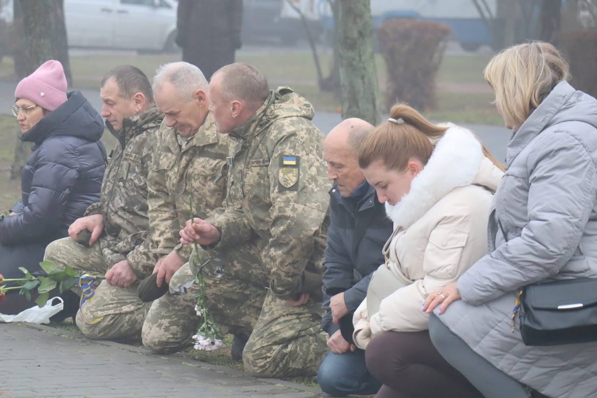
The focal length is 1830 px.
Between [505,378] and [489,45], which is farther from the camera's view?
[489,45]

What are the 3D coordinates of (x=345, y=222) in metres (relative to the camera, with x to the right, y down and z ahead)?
(0.23, 0.11, 8.83)

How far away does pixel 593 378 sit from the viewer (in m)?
6.93

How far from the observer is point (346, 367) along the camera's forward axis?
866 cm

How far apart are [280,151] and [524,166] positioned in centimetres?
282

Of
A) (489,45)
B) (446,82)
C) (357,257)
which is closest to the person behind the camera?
(357,257)

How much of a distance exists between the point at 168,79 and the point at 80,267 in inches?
77.3

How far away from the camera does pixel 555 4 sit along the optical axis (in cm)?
2786

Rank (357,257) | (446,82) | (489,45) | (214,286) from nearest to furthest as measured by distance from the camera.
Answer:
(357,257) → (214,286) → (446,82) → (489,45)

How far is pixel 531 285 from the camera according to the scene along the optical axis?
684cm

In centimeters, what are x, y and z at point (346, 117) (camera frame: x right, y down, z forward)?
(45, -76, 1713)

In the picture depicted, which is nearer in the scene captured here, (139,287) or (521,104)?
(521,104)

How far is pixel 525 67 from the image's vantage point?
7.16 m

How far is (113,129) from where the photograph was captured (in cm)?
1198

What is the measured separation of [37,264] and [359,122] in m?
4.18

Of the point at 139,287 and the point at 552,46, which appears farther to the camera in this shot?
the point at 139,287

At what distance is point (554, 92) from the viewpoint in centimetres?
705

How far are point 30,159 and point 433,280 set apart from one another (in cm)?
521

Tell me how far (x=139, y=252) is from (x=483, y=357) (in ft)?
14.3

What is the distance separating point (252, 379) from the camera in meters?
9.56

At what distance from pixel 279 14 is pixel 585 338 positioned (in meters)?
52.1

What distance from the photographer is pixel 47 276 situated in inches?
470

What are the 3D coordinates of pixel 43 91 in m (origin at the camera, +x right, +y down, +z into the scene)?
(-1.71, -0.72, 12.29)
